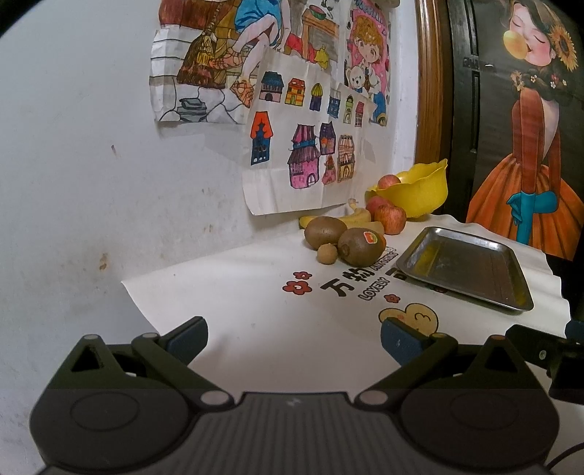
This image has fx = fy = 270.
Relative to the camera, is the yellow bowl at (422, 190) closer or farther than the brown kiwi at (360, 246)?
Farther.
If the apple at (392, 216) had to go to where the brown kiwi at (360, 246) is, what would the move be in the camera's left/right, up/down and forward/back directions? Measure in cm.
Left 10.2cm, down 6.0cm and back 14.5cm.
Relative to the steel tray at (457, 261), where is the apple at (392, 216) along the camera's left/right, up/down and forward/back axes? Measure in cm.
Left 9.0cm, up 8.3cm and forward 8.7cm.
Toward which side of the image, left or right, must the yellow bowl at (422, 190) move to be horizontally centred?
Left.
